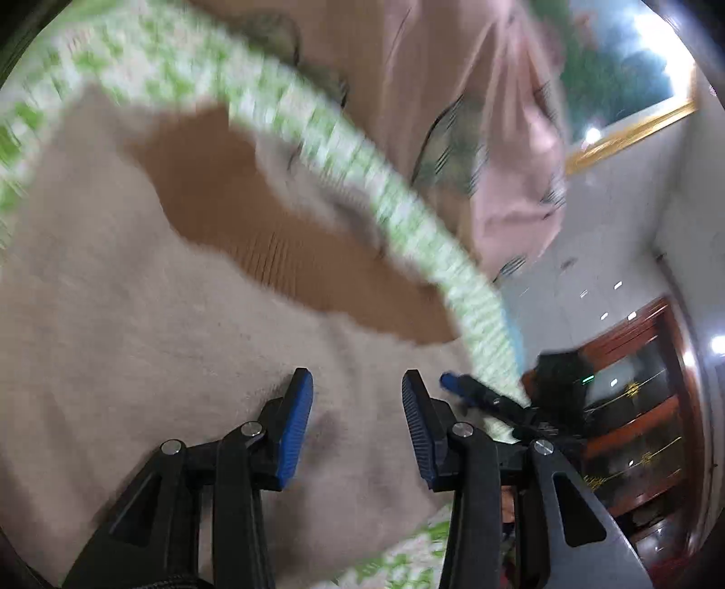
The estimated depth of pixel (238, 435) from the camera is 2.8 inches.
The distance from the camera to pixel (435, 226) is 22.0 inches.
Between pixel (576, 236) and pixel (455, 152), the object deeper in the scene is pixel (576, 236).
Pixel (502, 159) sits 18.6 inches from the camera.
